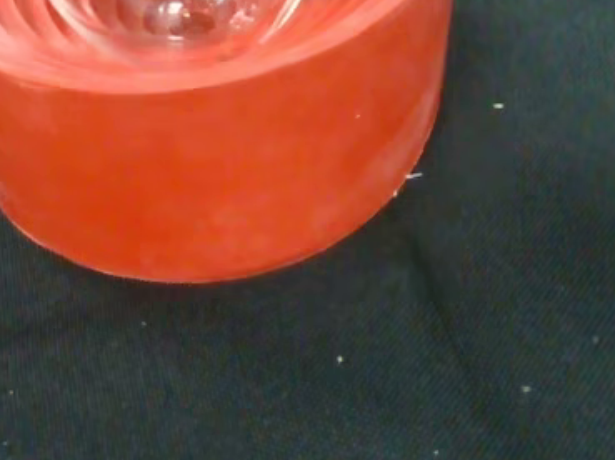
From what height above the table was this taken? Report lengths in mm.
146

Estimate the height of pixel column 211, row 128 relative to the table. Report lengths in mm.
38

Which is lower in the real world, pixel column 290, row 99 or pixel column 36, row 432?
pixel column 36, row 432

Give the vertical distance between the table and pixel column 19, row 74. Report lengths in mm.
46

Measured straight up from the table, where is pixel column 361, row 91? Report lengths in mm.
34

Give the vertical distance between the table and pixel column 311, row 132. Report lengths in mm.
31

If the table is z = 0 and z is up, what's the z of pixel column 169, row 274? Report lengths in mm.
0

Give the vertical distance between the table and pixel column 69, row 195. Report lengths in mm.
21

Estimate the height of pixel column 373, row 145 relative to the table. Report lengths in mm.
19

